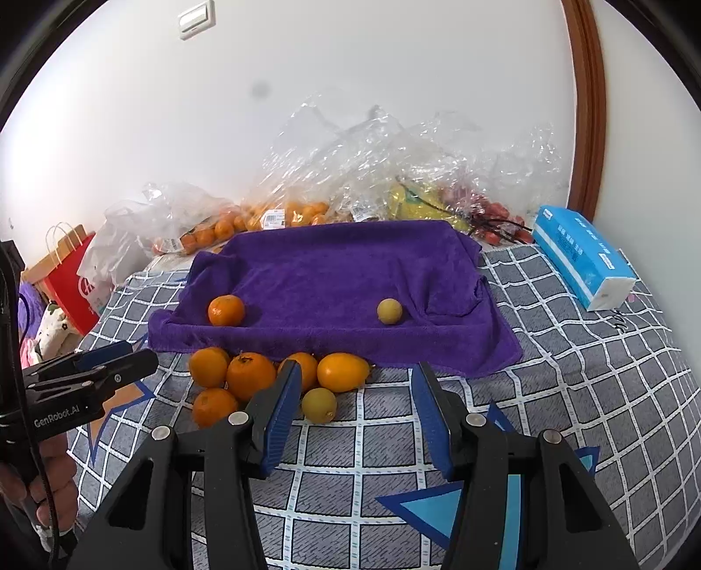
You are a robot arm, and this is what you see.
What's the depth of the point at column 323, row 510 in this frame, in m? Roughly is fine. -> about 0.14 m
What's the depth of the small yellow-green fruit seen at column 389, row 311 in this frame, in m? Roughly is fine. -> about 0.25 m
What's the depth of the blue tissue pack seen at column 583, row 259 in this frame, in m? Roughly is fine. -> about 0.23 m
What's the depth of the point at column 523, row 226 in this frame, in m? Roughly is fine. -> about 0.36 m
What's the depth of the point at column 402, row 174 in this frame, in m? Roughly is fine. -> about 0.39 m
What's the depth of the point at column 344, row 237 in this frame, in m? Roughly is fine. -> about 0.38 m
